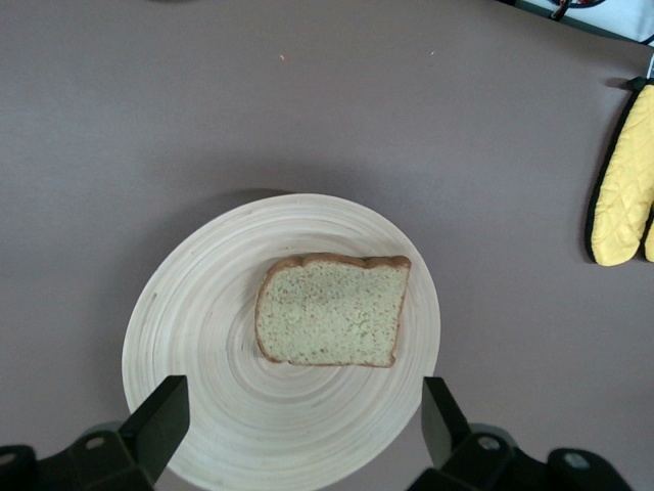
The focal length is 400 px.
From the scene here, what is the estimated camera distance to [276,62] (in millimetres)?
351

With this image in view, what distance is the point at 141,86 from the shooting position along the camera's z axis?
32.0cm

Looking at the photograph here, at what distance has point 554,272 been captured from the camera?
0.514 meters

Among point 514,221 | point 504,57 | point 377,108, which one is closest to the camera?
point 377,108

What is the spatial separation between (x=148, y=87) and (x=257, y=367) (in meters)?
0.272

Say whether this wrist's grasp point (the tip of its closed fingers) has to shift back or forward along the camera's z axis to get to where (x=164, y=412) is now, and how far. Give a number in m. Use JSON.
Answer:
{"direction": "back", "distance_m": 0.035}

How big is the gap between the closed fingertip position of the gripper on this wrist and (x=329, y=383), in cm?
27.5

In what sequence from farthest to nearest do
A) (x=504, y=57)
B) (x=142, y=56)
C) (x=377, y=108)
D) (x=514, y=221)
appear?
1. (x=514, y=221)
2. (x=504, y=57)
3. (x=377, y=108)
4. (x=142, y=56)

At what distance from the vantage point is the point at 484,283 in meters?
0.480

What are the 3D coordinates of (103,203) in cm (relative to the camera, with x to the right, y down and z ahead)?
(-18.9, -3.9, 32.9)

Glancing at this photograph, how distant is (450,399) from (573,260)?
0.485m

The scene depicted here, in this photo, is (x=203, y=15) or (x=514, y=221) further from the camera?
(x=514, y=221)

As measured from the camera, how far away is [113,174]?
32.7cm

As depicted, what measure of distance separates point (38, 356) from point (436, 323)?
37.1cm

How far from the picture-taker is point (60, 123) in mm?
307

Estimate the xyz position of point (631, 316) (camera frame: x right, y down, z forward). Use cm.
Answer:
(44.7, 9.9, 58.3)

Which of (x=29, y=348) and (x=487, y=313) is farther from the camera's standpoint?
(x=487, y=313)

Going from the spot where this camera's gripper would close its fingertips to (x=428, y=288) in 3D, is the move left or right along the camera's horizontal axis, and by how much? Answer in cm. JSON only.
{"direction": "right", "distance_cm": 11.1}

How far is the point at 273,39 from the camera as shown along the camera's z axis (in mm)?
347

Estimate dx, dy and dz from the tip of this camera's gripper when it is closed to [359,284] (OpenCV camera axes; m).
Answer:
(0.038, -0.029, 0.212)

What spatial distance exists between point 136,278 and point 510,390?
1.578ft

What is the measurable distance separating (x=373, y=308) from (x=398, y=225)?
97 millimetres

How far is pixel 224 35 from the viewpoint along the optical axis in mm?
333

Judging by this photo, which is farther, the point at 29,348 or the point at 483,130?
the point at 483,130

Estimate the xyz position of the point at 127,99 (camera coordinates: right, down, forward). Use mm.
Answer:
(-165, -122, 319)

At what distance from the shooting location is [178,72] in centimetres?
32.7

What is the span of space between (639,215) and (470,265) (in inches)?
10.16
